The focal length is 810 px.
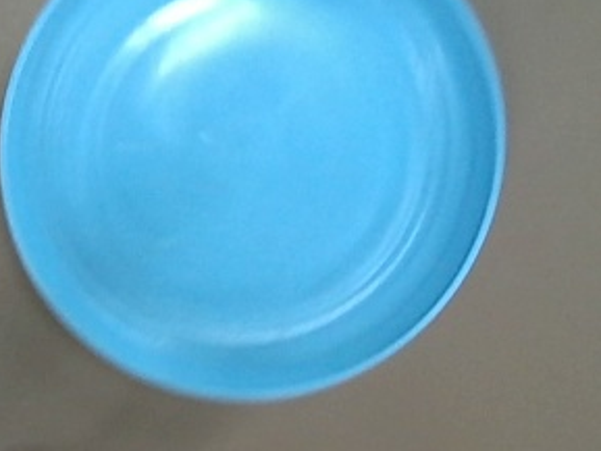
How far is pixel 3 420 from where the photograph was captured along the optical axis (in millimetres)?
340

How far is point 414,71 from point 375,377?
0.135 metres

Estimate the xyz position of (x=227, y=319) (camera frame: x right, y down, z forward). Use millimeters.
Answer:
(-32, 40, 346)

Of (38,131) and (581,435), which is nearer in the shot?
(38,131)

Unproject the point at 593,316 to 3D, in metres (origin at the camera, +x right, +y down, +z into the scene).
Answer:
(0.129, 0.040, 0.386)

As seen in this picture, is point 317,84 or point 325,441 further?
point 325,441

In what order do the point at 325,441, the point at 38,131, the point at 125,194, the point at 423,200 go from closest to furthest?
the point at 38,131 → the point at 125,194 → the point at 423,200 → the point at 325,441

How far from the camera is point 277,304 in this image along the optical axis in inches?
13.76

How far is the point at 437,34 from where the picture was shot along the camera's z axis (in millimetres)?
327

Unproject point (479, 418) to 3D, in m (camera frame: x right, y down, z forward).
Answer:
(0.079, 0.087, 0.387)

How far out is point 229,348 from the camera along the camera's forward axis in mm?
344

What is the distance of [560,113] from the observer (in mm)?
361

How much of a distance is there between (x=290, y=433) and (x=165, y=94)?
0.530 ft

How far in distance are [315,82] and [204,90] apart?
4.5 centimetres

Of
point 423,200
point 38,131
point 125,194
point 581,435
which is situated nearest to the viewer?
point 38,131

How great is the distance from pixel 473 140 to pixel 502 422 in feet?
0.447

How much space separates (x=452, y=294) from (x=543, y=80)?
0.100m

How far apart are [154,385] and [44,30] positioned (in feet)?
0.525

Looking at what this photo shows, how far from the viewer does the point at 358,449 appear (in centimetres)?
37.8

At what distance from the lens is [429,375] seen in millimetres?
377

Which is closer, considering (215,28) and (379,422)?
(215,28)

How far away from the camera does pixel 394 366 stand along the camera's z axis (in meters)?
0.372

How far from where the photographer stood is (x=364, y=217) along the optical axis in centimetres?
34.9
